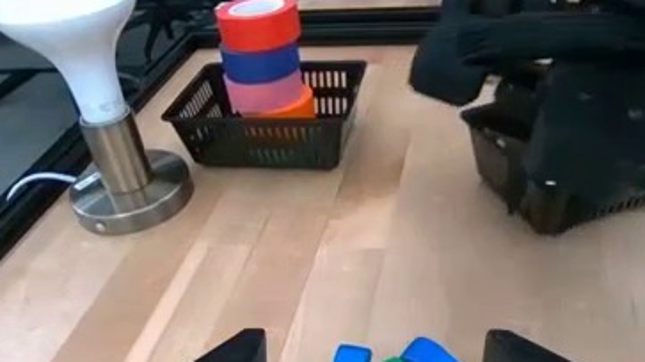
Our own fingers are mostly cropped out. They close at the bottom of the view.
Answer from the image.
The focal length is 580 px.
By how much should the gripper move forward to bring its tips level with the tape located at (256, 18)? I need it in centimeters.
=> Around 35.7cm forward.
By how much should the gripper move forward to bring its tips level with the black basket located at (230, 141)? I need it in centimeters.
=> Around 38.4cm forward.
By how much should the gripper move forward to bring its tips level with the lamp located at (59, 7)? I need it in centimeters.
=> Around 28.8cm forward.
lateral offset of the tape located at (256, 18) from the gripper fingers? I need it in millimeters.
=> Something like 57mm left.
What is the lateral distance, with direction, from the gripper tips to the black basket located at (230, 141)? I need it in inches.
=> I'd say 3.4in left.
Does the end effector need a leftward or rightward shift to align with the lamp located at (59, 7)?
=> That's left.
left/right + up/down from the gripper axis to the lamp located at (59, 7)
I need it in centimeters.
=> Move the gripper 17.2cm left and 7.8cm up.
